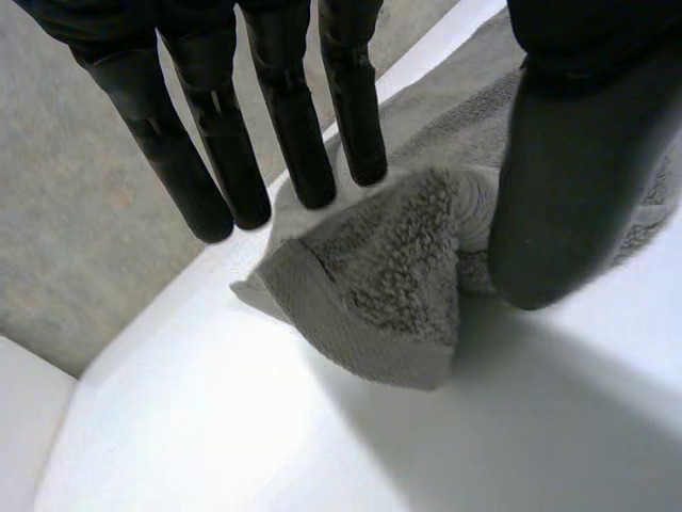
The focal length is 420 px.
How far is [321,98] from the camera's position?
703mm

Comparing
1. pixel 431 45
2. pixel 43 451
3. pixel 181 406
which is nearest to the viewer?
pixel 181 406

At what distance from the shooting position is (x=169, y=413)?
1.134ft

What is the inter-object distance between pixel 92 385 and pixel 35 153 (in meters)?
0.327

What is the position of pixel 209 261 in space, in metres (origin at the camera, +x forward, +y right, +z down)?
(0.602, -0.191, 0.003)

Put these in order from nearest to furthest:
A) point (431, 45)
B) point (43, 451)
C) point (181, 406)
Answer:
1. point (181, 406)
2. point (43, 451)
3. point (431, 45)

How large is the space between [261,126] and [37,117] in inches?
11.97

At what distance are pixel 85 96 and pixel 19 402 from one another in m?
0.412

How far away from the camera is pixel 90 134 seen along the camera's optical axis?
586mm

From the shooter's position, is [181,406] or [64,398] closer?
[181,406]

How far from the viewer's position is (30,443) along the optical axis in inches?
19.19

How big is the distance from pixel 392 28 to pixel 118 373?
68.4cm

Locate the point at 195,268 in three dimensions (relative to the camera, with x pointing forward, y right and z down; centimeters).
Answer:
(63.2, -22.2, 1.3)

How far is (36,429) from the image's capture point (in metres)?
0.510

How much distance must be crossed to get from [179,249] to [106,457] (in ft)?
1.194

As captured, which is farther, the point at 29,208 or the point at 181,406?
the point at 29,208

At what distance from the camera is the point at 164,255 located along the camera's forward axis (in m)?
0.671

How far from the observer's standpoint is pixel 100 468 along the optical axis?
14.42 inches

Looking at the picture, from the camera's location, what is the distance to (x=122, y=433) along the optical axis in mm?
386

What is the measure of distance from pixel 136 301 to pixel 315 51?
0.499 m

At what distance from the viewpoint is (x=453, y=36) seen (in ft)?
2.012

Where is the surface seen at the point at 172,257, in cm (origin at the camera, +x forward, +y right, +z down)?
(67.6, -27.5, -0.3)
